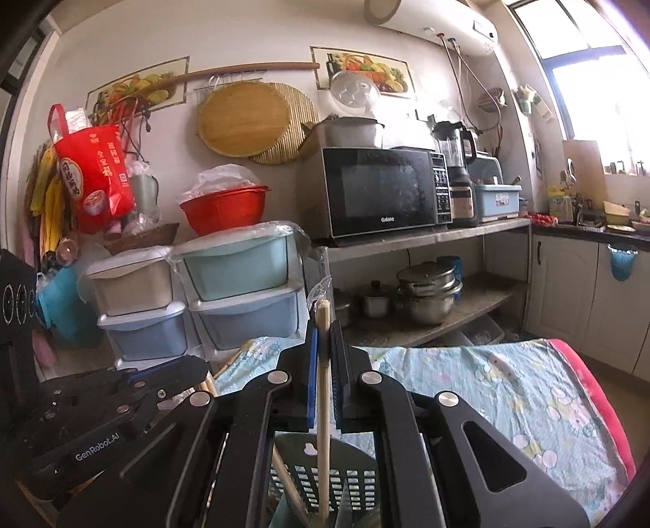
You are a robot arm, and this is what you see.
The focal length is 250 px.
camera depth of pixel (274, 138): 0.881 meters
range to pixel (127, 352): 0.596 meters
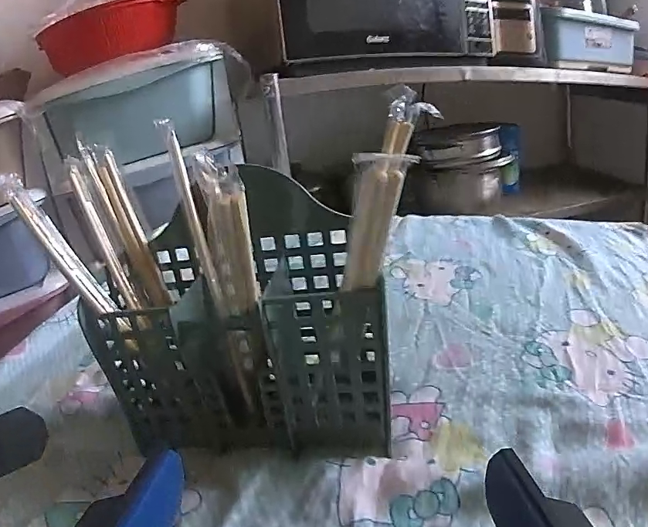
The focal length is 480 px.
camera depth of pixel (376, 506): 0.225 meters
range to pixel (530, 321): 0.373 meters
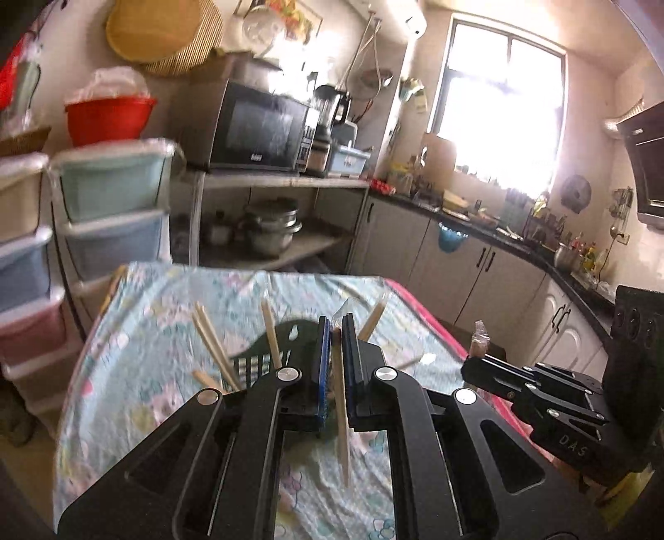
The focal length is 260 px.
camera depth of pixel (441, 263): 1.465 meters
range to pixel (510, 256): 1.232 meters
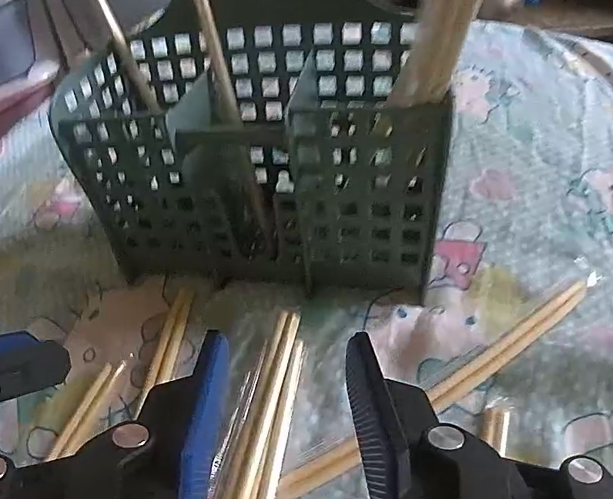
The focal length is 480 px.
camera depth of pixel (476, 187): 0.291 meters
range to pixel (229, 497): 0.168 meters
